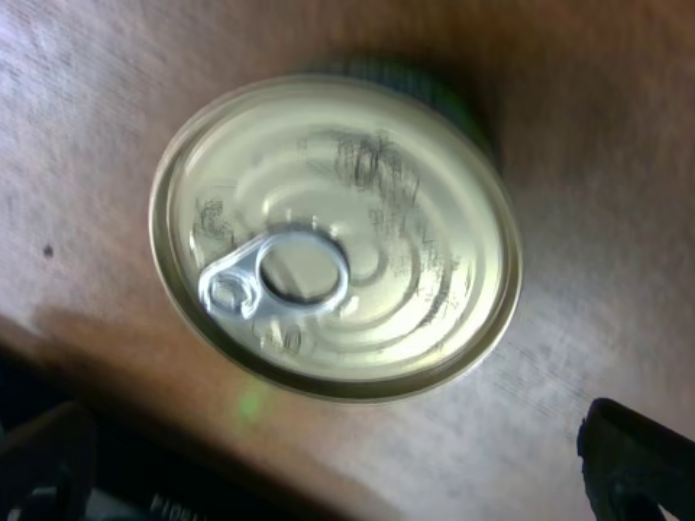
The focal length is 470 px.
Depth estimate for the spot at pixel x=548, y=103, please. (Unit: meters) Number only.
0.102

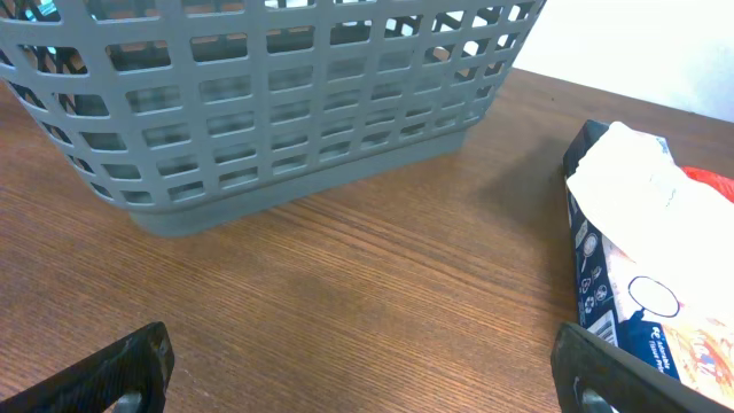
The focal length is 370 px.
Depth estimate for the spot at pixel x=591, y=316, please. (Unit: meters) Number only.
0.239

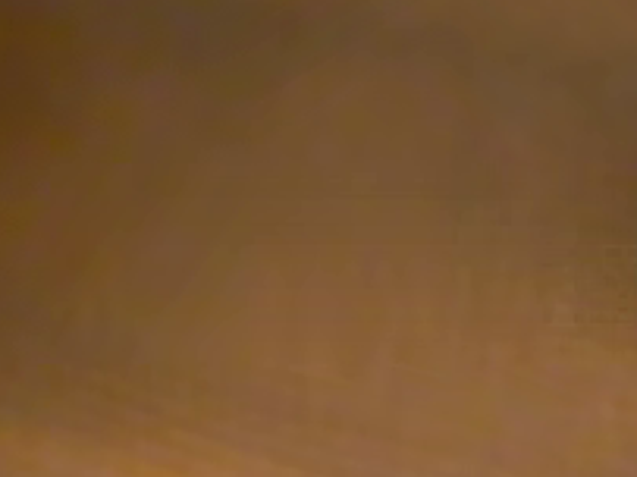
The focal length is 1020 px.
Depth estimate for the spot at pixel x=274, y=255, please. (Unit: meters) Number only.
0.523

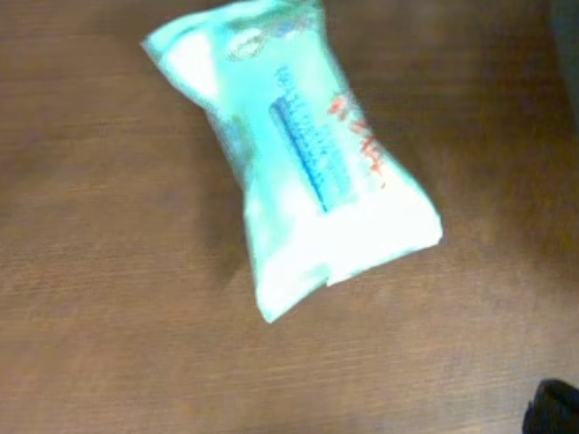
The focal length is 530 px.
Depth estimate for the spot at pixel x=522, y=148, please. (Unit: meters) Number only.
0.260

